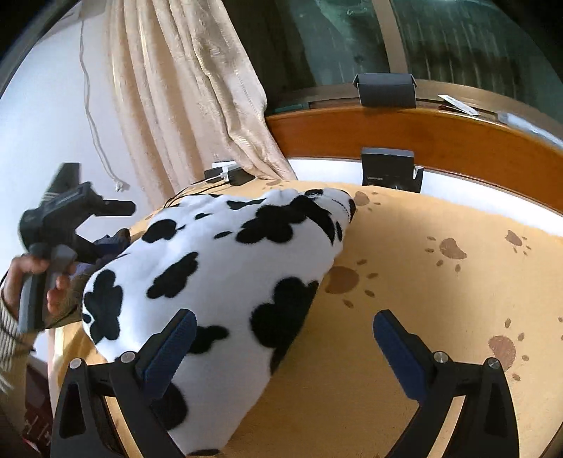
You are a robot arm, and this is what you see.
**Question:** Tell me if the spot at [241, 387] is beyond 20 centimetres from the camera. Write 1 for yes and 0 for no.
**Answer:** 0

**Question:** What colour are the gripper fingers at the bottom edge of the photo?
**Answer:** Black.

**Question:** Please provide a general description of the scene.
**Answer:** A patterned piece of fabric lies bunched on a broad cloth-covered surface, in front of a gripper. At the left, a person's hand holds a dark device, and a curtain hangs beside a window in the background. Several dark, box-like objects rest near the wooden ledge.

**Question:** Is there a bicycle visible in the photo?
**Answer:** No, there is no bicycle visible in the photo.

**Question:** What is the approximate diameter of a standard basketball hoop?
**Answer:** About 46 centimetres (18 inches).

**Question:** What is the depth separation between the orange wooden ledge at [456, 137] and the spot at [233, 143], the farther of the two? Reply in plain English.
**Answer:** Depth-wise, the spot at [233, 143] exceeds the orange wooden ledge at [456, 137] by 24.9 centimetres.

